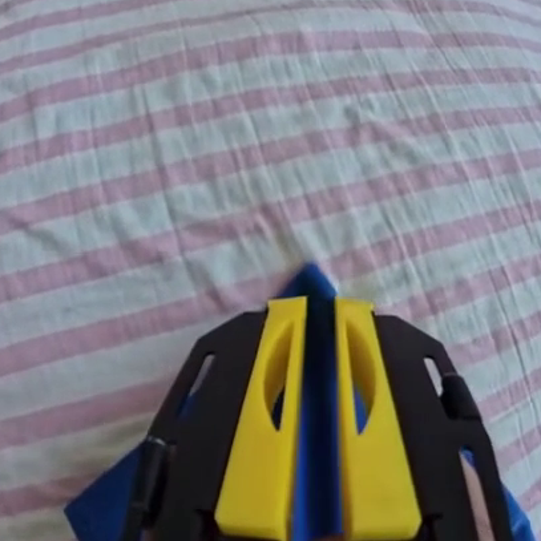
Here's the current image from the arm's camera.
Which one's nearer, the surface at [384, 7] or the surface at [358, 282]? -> surface at [358, 282]
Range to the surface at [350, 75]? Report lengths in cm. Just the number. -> 28.0
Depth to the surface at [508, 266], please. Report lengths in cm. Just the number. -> 26.1
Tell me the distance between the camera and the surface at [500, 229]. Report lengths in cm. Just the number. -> 26.7
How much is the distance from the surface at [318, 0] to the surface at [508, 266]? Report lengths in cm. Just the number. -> 29.0
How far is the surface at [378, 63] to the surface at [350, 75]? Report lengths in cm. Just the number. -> 3.2
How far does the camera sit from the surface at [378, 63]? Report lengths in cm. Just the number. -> 28.5
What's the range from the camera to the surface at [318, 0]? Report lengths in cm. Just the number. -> 29.3
